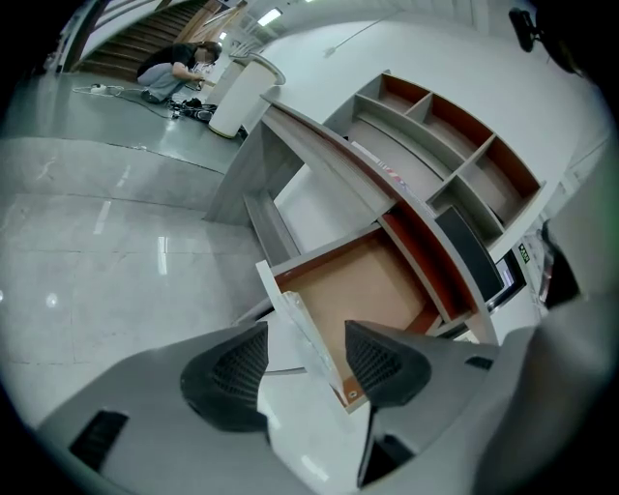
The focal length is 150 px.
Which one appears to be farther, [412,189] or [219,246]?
[219,246]

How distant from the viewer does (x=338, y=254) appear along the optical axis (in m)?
0.25

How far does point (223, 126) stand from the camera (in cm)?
101.2

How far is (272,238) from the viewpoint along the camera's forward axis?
685mm

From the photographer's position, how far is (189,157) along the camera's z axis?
56.6 centimetres

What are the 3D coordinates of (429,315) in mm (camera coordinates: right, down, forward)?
(207, 116, 195)

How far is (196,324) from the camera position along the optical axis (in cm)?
47.2

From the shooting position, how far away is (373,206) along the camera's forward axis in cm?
23.7

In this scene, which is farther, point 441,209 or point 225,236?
point 225,236

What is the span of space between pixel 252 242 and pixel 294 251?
17.61 inches

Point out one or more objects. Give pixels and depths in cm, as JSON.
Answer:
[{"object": "open brown-floored wooden drawer", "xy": [372, 285], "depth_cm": 24.7}]

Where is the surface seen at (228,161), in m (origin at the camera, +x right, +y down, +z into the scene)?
(-0.568, -0.613, 0.867)

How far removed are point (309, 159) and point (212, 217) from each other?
75.4 cm

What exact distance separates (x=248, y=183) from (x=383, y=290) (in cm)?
79.9

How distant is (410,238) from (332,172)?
0.658ft

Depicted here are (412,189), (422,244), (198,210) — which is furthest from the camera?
(198,210)

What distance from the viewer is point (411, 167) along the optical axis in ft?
1.69

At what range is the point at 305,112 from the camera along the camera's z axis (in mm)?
893
